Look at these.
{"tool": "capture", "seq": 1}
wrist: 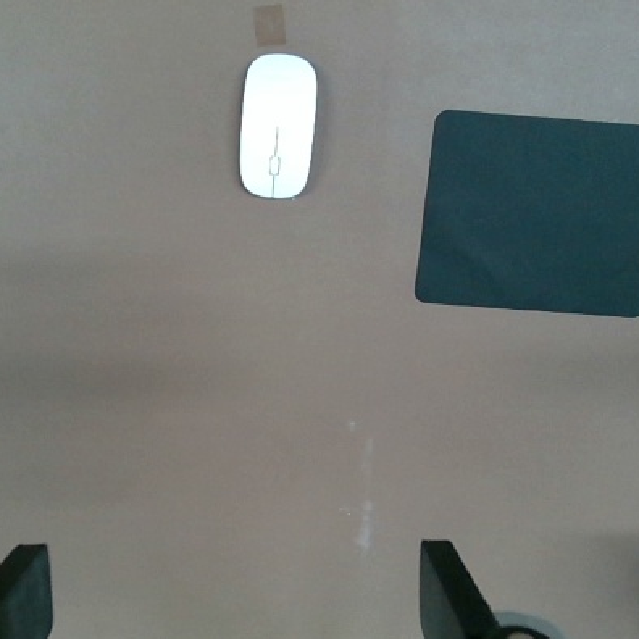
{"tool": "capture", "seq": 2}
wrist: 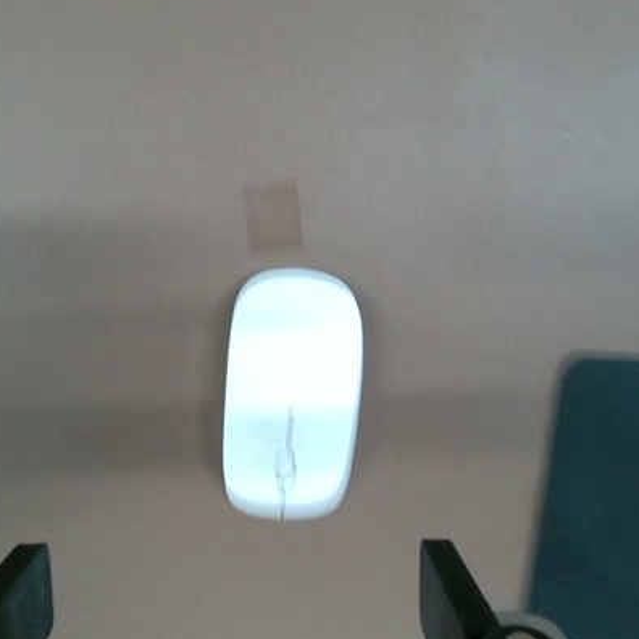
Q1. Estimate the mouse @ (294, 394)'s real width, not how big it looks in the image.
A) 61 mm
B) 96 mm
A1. A) 61 mm

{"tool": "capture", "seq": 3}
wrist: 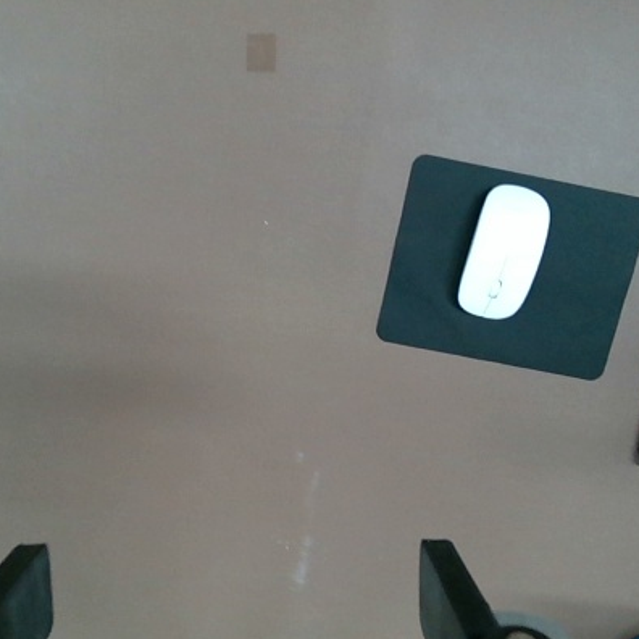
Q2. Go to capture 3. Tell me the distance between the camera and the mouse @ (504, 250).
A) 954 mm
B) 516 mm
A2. B) 516 mm

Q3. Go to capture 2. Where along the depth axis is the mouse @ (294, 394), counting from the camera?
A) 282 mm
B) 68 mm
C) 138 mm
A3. A) 282 mm

